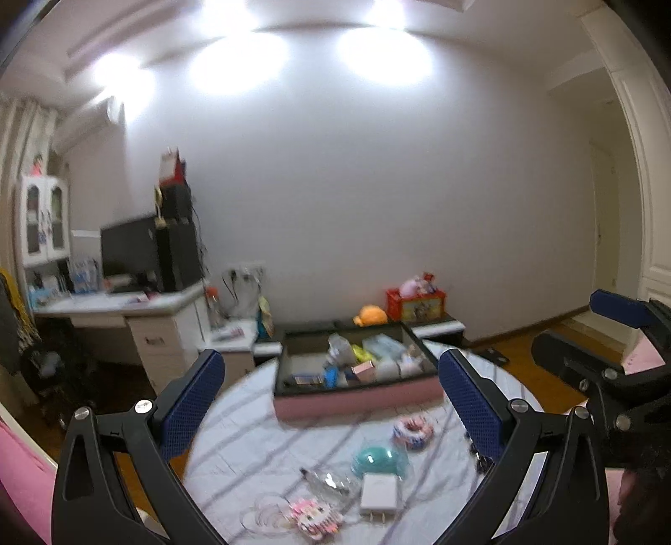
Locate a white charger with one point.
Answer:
[378, 498]

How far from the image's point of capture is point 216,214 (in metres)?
1.45

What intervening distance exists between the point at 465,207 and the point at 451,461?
5.601 ft

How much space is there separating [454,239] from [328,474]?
5.515 ft

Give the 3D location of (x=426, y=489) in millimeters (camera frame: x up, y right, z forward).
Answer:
(-245, 111, 206)

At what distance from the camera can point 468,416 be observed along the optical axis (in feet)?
0.25

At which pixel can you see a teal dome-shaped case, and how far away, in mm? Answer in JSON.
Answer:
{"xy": [380, 460], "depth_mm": 244}

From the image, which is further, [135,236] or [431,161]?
[431,161]

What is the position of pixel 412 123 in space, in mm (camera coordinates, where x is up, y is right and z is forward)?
(1018, 549, 1442)

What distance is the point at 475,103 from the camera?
143.3 centimetres

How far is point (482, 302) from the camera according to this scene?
1.72 meters

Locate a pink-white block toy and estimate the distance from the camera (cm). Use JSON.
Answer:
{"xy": [413, 430], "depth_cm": 29.3}

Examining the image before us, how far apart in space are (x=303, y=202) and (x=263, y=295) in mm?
612

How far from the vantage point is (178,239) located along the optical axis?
118.5 centimetres

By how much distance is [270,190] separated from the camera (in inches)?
57.17

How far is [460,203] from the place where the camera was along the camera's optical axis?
1.57 m

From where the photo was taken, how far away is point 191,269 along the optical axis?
1314mm

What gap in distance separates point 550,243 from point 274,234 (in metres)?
2.35

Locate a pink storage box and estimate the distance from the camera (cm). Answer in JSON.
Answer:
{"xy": [357, 405], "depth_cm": 36.6}

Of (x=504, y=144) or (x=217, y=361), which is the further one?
(x=504, y=144)

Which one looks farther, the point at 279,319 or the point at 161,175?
the point at 279,319
